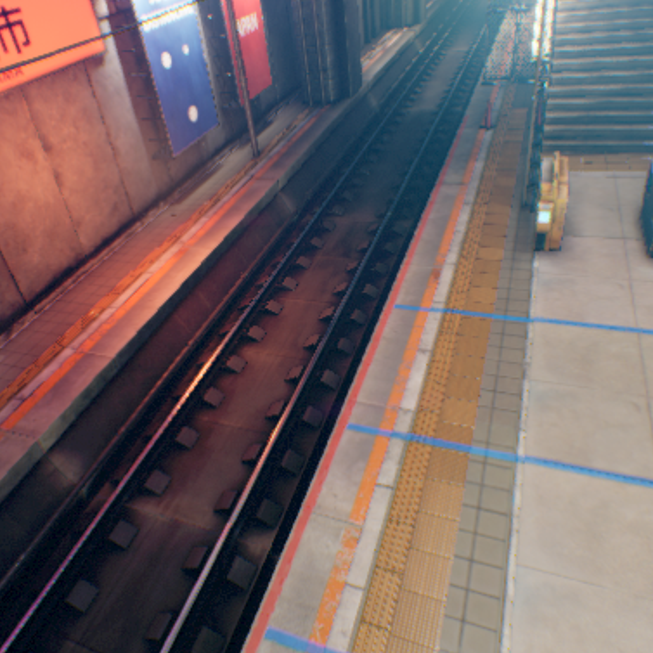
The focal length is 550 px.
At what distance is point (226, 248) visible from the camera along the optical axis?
13.5 metres

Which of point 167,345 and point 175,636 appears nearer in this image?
point 175,636

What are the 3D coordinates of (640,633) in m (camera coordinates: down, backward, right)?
(2.96, -5.80, 3.02)

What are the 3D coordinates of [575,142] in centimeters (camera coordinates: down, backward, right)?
(-488, -1493, 650)

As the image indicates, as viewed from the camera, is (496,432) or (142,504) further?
(142,504)

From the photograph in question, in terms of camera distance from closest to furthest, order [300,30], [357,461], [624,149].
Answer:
1. [357,461]
2. [624,149]
3. [300,30]

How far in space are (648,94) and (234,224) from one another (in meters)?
11.4

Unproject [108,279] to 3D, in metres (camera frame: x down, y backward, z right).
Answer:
(-1.09, -12.31, -5.03)

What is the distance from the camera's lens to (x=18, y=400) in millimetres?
9310

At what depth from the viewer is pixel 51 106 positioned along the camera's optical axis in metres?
11.2

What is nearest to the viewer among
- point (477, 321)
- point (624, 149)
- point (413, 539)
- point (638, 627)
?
point (638, 627)

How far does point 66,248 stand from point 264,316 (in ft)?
15.6

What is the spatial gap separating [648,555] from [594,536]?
1.69ft

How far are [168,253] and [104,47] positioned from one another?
16.3ft

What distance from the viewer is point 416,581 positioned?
20.9 ft

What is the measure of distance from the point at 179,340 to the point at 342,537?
6.33 meters

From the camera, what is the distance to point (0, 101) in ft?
32.9

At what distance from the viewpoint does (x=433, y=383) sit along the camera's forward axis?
28.7 feet

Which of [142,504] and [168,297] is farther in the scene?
[168,297]

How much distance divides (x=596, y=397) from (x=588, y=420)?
1.59 ft

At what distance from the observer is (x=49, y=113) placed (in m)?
11.1

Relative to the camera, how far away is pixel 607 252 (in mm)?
11132

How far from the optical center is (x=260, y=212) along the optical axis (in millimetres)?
15232
